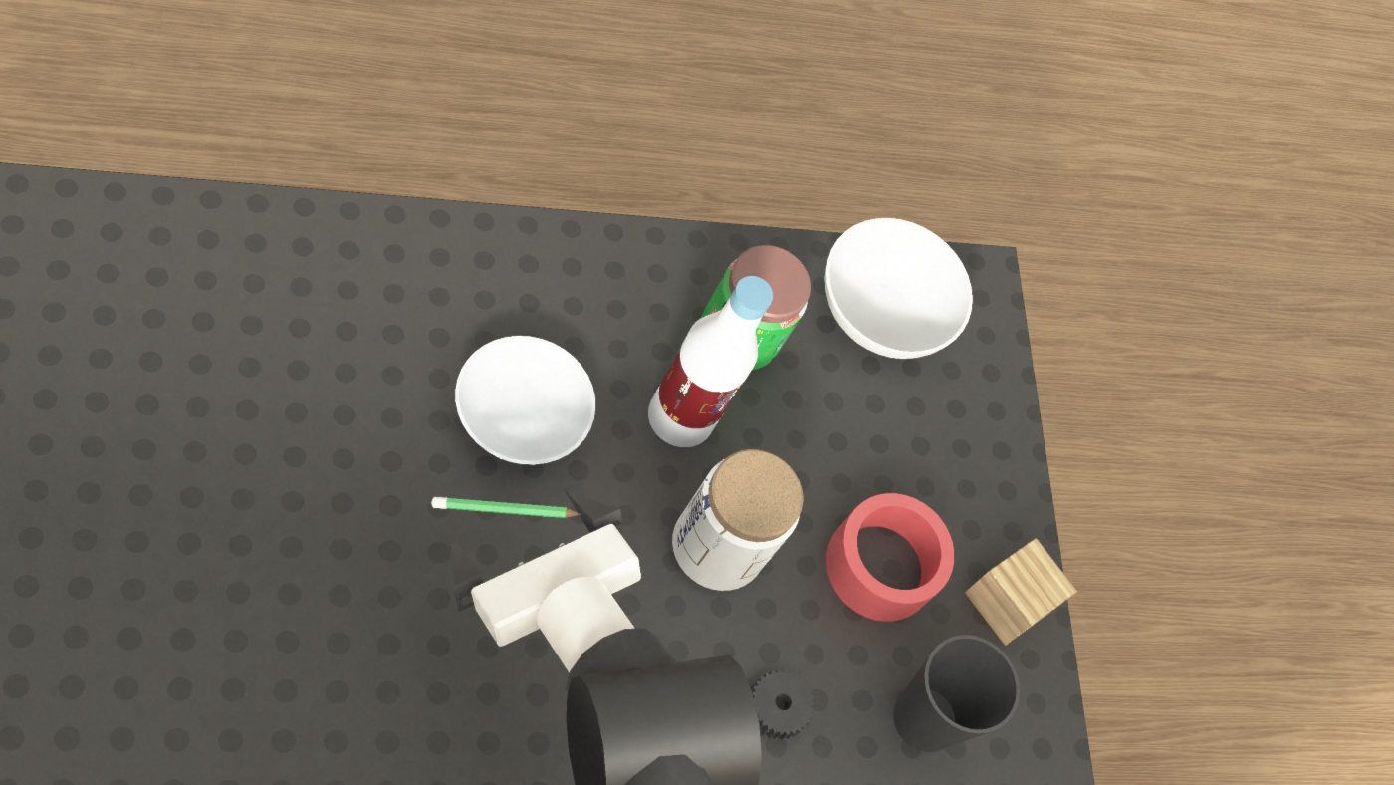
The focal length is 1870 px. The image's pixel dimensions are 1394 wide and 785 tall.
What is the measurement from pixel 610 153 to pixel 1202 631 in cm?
99.9

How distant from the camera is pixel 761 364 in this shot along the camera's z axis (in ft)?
5.476

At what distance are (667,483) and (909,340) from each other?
11.12 inches

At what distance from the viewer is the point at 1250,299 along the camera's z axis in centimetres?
267.6

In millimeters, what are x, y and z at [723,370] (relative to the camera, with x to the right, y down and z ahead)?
(21, -18, 1502)

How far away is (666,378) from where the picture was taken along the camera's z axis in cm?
157.7

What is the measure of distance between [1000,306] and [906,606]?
35.2 centimetres

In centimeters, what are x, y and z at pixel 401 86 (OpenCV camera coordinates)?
(-39.0, -40.5, 246.6)

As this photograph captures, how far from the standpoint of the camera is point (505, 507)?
143.8 centimetres

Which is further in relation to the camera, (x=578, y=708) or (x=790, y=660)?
(x=790, y=660)

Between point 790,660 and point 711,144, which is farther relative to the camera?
point 711,144

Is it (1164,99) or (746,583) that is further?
(1164,99)

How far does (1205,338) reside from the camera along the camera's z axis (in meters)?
2.626

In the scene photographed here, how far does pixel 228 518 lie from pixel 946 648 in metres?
0.588

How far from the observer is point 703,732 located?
1.234 m

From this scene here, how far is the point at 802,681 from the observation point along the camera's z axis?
60.83 inches

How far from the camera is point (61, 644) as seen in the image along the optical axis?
1424mm

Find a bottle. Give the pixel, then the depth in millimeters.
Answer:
(710, 367), 1503 millimeters
